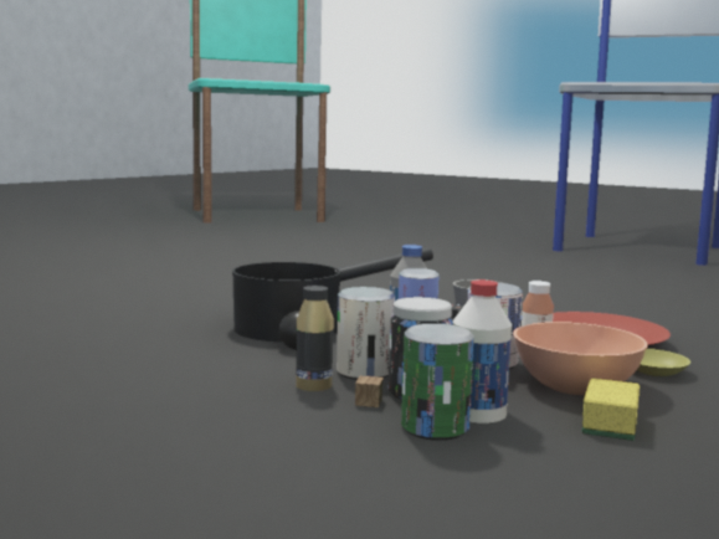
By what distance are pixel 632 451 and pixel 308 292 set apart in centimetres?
41.3

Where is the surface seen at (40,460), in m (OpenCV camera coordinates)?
(-0.304, 0.182, 0.791)

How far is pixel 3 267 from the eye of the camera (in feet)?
5.870

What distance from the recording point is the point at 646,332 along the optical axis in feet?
4.242

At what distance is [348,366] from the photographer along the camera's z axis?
1.057m

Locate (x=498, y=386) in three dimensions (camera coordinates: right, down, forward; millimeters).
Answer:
(156, 132, 911)

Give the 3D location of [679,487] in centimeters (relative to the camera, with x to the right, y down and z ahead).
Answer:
(30.0, 20.4, 75.5)

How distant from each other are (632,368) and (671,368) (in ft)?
0.398

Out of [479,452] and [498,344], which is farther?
[498,344]

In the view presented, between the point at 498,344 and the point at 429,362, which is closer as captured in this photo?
the point at 429,362

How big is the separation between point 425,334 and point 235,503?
265 millimetres

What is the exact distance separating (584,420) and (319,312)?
335mm

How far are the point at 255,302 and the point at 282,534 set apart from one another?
60.7 centimetres

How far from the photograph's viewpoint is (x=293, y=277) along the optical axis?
4.540 ft

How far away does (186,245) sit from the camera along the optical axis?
2181mm

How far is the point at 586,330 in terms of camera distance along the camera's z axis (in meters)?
1.114

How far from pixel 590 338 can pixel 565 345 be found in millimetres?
35

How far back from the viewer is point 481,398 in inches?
35.75

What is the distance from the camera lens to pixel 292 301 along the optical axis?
122.4 cm

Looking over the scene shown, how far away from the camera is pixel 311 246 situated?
2.219 metres
